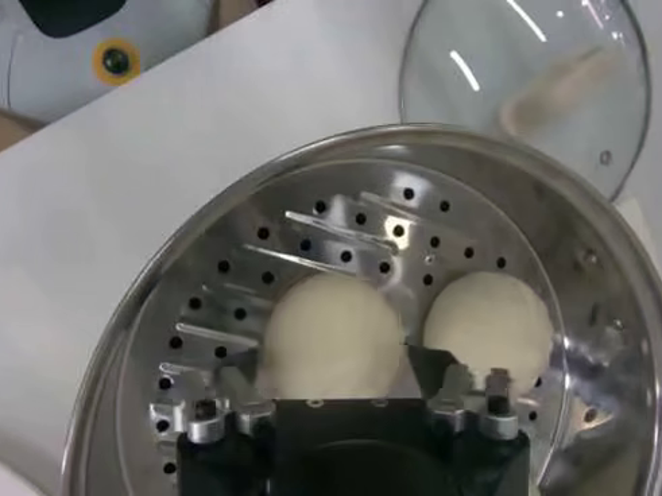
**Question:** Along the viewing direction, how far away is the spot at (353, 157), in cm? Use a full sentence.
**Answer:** Seen from the camera, the spot at (353, 157) lies at a depth of 24.9 centimetres.

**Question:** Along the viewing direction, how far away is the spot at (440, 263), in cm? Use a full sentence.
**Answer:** Seen from the camera, the spot at (440, 263) lies at a depth of 27.3 centimetres.

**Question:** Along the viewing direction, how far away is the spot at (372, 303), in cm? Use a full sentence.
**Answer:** Seen from the camera, the spot at (372, 303) lies at a depth of 25.2 centimetres.

